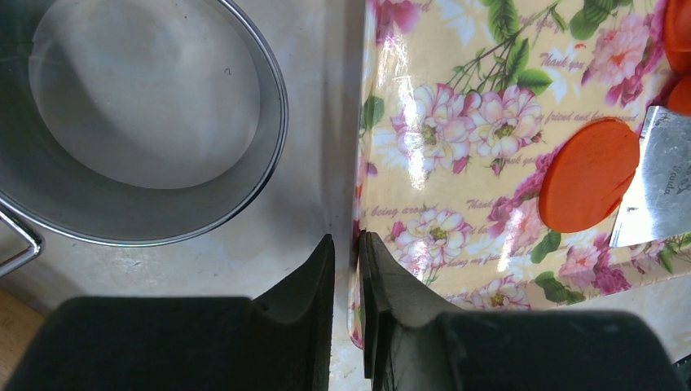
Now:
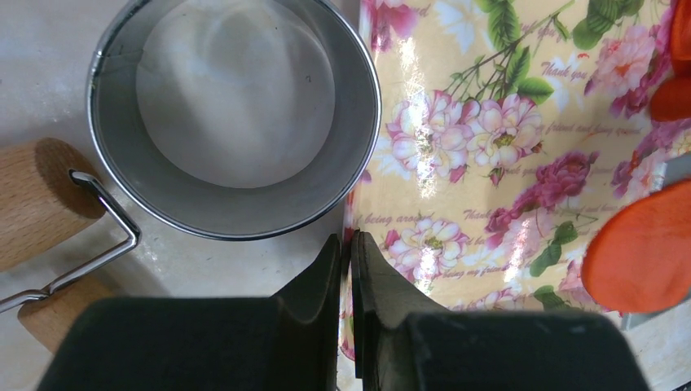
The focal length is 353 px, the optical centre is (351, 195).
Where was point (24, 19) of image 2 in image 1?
out of view
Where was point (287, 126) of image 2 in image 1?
[209, 122]
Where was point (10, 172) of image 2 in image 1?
out of view
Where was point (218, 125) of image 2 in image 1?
[131, 123]
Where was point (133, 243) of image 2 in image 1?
[35, 251]
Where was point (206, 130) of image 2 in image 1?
[118, 129]
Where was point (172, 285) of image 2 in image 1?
[98, 292]
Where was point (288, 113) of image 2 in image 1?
[208, 109]
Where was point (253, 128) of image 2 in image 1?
[170, 125]
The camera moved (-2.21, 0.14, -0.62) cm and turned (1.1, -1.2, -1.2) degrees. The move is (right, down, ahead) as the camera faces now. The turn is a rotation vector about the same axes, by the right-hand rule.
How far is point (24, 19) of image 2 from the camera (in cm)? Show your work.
Same point in image 1: out of view, so can't triangulate
Depth ~ 9.4 cm
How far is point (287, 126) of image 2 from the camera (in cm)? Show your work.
Same point in image 1: (209, 122)
Lens distortion: small
Corrected for the turn = (209, 122) rotated by (-1.1, 1.2, 1.2) degrees = (220, 127)
Shift in x = 220 - 287 = -67 px
Pixels from centre = 220 - 351 = -131 px
Depth = (focal length * move right - pixels from centre * move ahead) / shift = (353 * (-2.21) - (-131) * (-0.62)) / (-67) = (-780.13 - 81.22) / (-67) = -861.35 / (-67) = 12.9 cm
